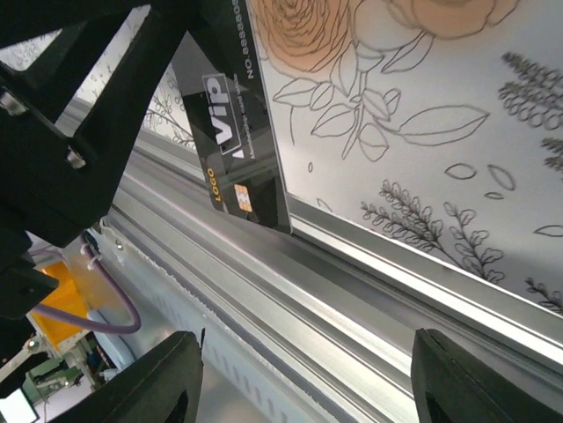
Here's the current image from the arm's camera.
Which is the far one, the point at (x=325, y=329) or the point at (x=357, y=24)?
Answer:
point at (x=325, y=329)
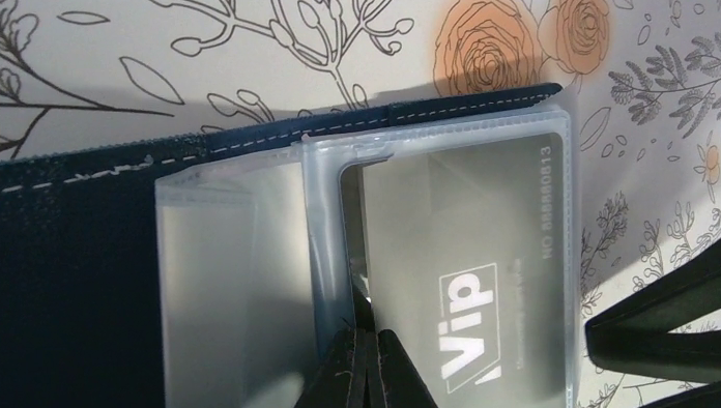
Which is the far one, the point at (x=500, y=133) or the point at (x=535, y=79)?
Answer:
point at (x=535, y=79)
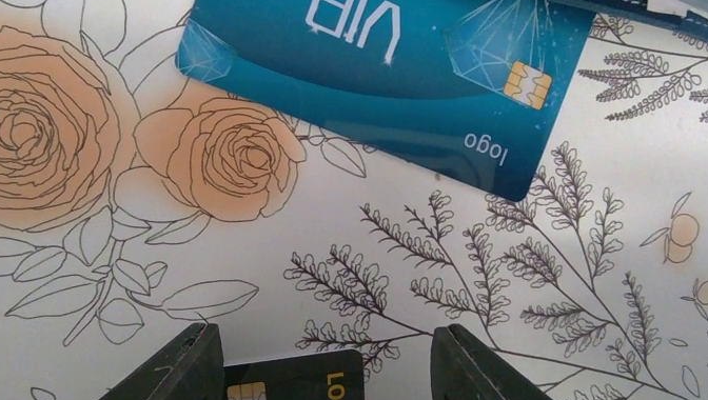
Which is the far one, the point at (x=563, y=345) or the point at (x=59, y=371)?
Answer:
point at (x=563, y=345)
